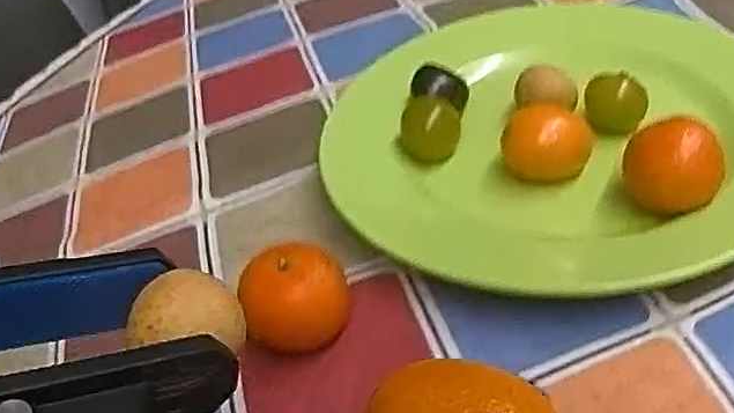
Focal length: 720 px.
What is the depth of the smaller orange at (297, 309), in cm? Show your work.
Actual size: about 3.9 cm
Opposite edges: (279, 244), (310, 352)
Apparent size = sqrt((310 - 279)^2 + (352 - 244)^2) = 112 px
Depth = focal length * actual size / apparent size = 720 * 3.9 / 112 = 25.1 cm
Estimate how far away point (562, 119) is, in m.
0.283
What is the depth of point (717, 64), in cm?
33.2
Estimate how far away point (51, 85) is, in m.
0.471
